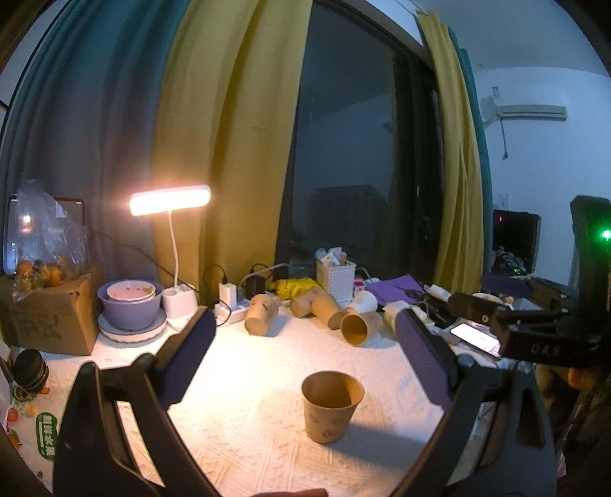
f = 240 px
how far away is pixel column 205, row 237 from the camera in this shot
That's 55.4 cm.
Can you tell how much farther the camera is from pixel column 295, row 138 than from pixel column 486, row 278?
By about 52.1 cm.
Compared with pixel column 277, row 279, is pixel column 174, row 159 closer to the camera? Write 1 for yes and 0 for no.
1
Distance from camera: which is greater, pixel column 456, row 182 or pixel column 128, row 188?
I'd go with pixel column 456, row 182.
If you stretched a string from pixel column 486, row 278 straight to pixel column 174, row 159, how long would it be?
Roughly 58.6 cm in a straight line.
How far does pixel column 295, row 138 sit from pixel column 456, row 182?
Straight line: 95.4 cm.
